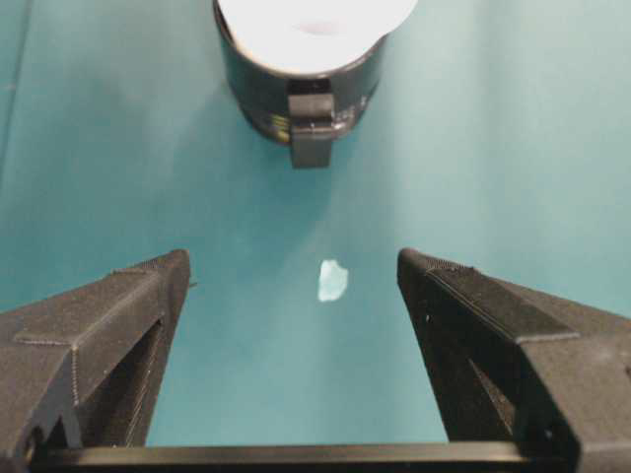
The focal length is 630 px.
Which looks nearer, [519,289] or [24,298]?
[519,289]

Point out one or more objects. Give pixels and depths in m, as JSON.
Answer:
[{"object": "holder", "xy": [297, 94], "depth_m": 0.236}]

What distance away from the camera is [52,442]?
90mm

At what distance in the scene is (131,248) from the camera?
28.2 cm

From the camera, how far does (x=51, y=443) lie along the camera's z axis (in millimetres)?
90

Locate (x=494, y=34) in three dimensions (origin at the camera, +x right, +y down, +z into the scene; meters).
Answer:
(0.098, -0.101, 0.321)

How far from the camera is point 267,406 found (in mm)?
260

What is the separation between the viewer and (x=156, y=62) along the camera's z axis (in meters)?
0.31

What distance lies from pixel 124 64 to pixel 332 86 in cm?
12.8

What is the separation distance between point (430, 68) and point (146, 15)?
0.15 meters

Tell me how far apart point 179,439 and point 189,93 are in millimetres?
162

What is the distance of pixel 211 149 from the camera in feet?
0.98

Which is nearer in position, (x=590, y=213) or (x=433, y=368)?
(x=433, y=368)

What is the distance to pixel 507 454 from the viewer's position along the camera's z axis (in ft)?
0.29

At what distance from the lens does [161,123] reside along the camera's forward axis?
30.3cm

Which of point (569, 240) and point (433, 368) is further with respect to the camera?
point (569, 240)

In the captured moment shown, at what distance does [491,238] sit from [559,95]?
0.09 meters

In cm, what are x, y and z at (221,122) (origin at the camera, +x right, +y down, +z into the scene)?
(-4.0, -5.3, 30.3)
